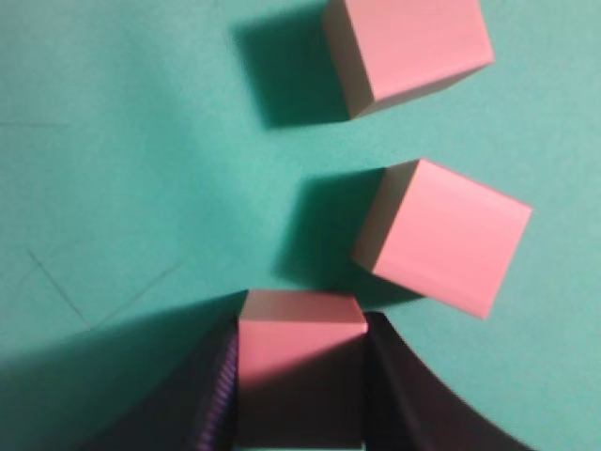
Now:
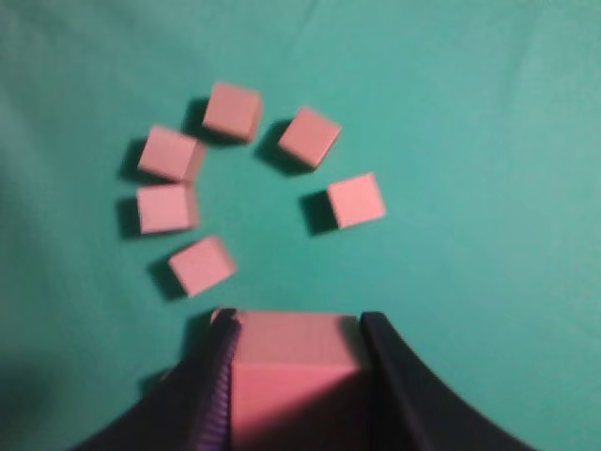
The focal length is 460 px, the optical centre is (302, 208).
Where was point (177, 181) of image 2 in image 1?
out of view
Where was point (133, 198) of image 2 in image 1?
out of view
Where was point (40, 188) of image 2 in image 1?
out of view
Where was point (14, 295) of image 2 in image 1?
out of view
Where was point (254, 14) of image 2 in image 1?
out of view
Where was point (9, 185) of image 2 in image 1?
out of view
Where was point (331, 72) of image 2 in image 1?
out of view
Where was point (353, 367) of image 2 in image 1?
moved
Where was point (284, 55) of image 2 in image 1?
out of view
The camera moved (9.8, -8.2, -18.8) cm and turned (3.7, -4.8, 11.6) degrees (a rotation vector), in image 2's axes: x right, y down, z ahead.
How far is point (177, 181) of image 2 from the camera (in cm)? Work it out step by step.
Match in image 1: out of view, so can't triangulate
Depth ≈ 32.7 cm
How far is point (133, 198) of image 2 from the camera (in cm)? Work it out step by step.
Match in image 1: out of view, so can't triangulate
Depth ≈ 32.7 cm
